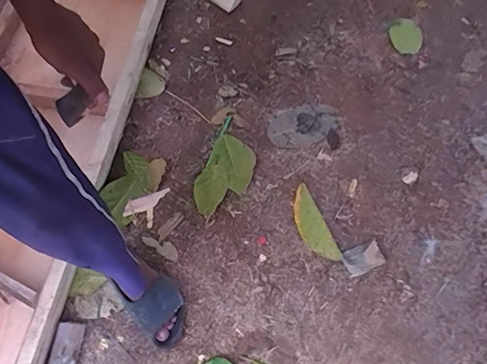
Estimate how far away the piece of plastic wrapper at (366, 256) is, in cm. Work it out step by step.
Opposite edges: (345, 267), (380, 249)
Real size: about 9.3 cm
Size in the image = sqrt((380 - 345)^2 + (267 - 249)^2) = 39 px
Focal length: about 440 px
Distance = focal length * real size / size in the image = 440 * 9.3 / 39 = 104.9 cm
